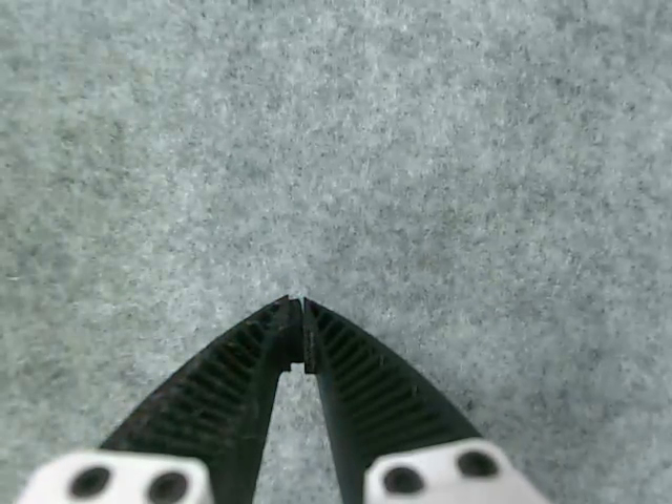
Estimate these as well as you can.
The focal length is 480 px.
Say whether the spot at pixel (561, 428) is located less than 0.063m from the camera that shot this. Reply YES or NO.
NO.
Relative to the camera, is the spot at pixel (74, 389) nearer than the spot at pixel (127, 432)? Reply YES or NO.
NO.
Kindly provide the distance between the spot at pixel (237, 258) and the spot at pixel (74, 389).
~0.060m.
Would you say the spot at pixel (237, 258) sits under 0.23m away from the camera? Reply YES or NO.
YES.
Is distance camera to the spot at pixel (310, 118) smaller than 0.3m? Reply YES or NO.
YES.
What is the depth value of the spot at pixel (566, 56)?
~0.141m.
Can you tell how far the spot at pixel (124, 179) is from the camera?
~0.134m.
